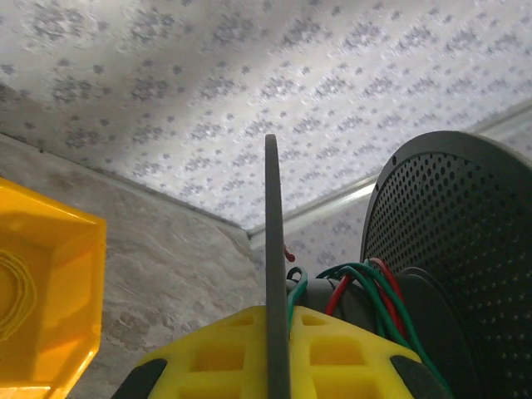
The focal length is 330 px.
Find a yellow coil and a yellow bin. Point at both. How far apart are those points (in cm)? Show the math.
Yellow coil: pixel (19, 305), depth ≈ 32.2 cm
Yellow bin: pixel (56, 241), depth ≈ 36.8 cm
Difference in the image plane ≈ 5.8 cm
Depth difference = 36.8 − 32.2 = 4.6 cm
Total distance = √(difference in the image plane² + depth difference²) = √(5.8² + 4.6²) = 7.4 cm
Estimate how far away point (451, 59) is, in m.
0.51
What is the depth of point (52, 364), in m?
0.31
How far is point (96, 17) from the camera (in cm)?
32.0
